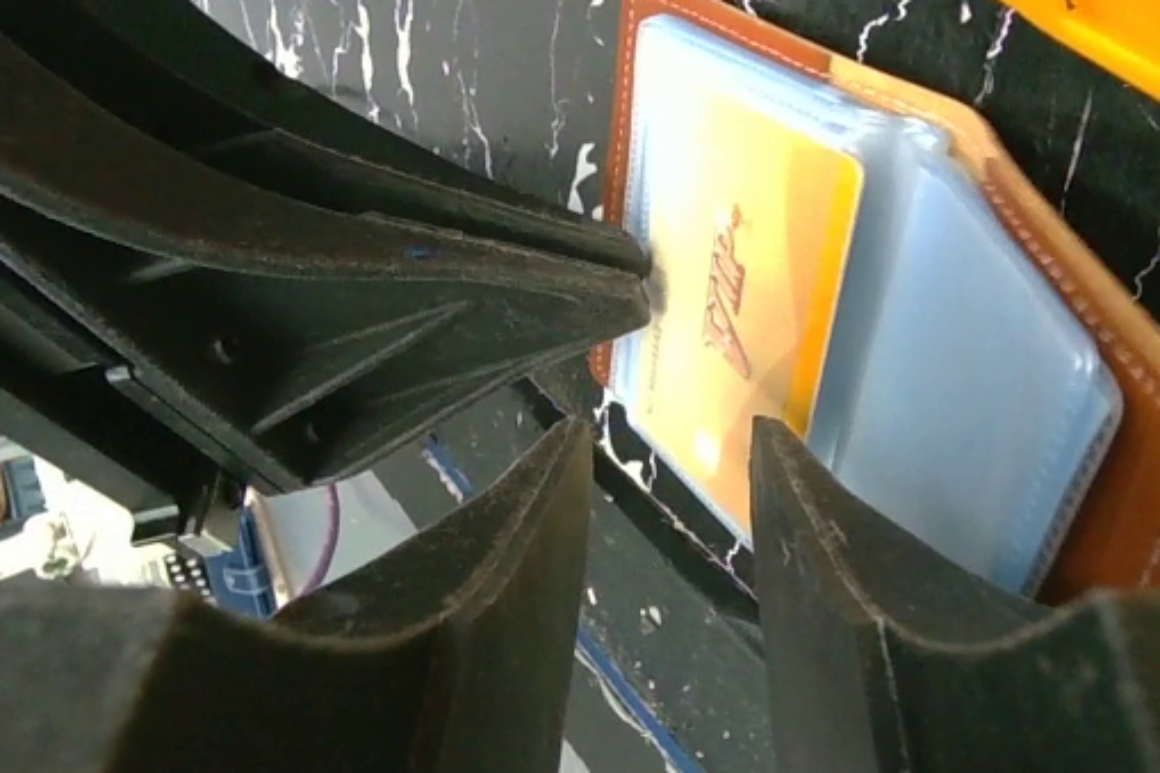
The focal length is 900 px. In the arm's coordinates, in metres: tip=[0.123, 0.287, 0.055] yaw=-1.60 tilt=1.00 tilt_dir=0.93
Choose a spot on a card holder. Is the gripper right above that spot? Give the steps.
Card holder: at (1156, 516)
Spot straight below the gripper: (784, 398)
Error right in the image ≈ 0.070 m
Error up in the image ≈ 0.012 m, after correcting for the viewing angle (in raw pixels, the point is below the landing spot)
Image right, in the arm's axes = (cos(yaw), sin(yaw)) = (cos(-1.60), sin(-1.60)) = (-0.029, -1.000)
Image up, in the arm's axes = (-sin(yaw), cos(yaw)) = (1.000, -0.029)
Move = error right × image right + error up × image up = 0.070 × (-0.029, -1.000) + 0.012 × (1.000, -0.029) = (0.010, -0.070) m
Goal = tip + move = (0.123, 0.287) + (0.010, -0.070) = (0.133, 0.217) m
Length of the move = √(0.010² + (-0.070)²) = 0.071 m
Lined up (within 0.02 m)? 0.071 ≥ 0.02, so no
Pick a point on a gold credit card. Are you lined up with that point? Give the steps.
Gold credit card: at (755, 204)
Spot straight below the gripper: (784, 398)
Error right in the image ≈ -0.008 m
Error up in the image ≈ 0.035 m
Image right, in the arm's axes = (cos(yaw), sin(yaw)) = (cos(-1.60), sin(-1.60)) = (-0.029, -1.000)
Image up, in the arm's axes = (-sin(yaw), cos(yaw)) = (1.000, -0.029)
Move = error right × image right + error up × image up = -0.008 × (-0.029, -1.000) + 0.035 × (1.000, -0.029) = (0.035, 0.007) m
Goal = tip + move = (0.123, 0.287) + (0.035, 0.007) = (0.158, 0.294) m
Length of the move = √(0.035² + 0.007²) = 0.036 m
Lined up (within 0.02 m)? 0.036 ≥ 0.02, so no
